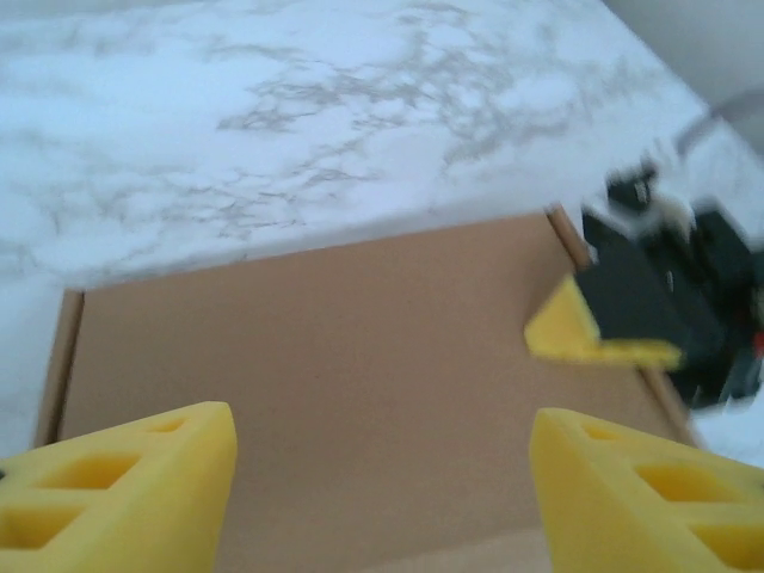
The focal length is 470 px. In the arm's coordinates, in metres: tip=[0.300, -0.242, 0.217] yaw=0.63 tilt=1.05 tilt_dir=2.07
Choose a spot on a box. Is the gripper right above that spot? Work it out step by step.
Box: pixel (380, 381)
Going straight down, the gripper lands at: (318, 494)
Gap right in the image ~ 0.026 m
Gap up in the image ~ 0.053 m
Image right, in the arm's axes = (cos(yaw), sin(yaw)) = (cos(0.63), sin(0.63)) = (0.808, 0.589)
Image up, in the arm's axes = (-sin(yaw), cos(yaw)) = (-0.589, 0.808)
Move = gap right * image right + gap up * image up = 0.026 * (0.808, 0.589) + 0.053 * (-0.589, 0.808) = (-0.010, 0.058) m
Target = tip + move = (0.300, -0.242) + (-0.010, 0.058) = (0.290, -0.184) m
Length of the move = sqrt((-0.010)**2 + 0.058**2) = 0.059 m
Lined up (within 0.02 m)? 0.059 >= 0.02, so no
